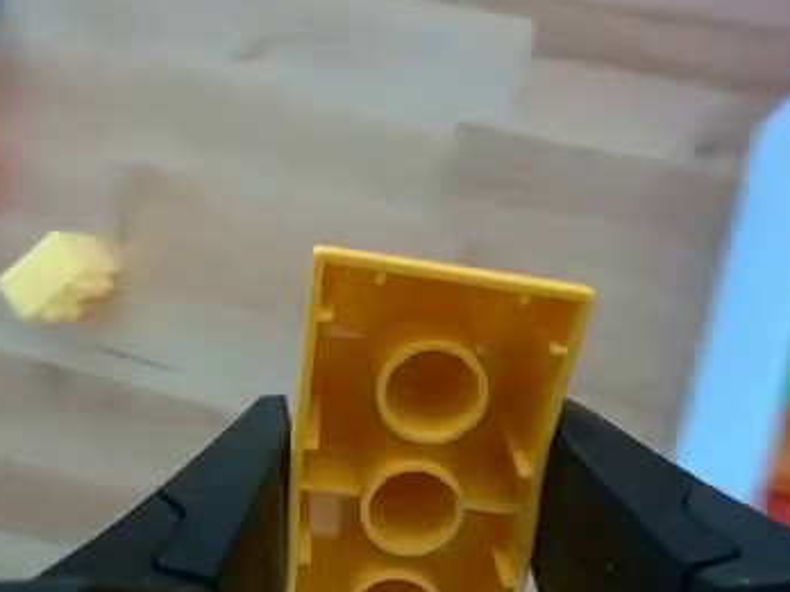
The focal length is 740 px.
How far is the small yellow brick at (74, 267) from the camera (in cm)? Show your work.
True size ≈ 4.9 cm
Opposite edges: (16, 316), (108, 239)
Size in the image = √((108 − 16)² + (316 − 239)²) = 120 px
Depth = focal length × true size / size in the image = 740 × 4.9 / 120 = 30.2 cm
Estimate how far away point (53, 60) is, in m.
0.31
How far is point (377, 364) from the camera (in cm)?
9.0
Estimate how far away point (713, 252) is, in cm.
27.6
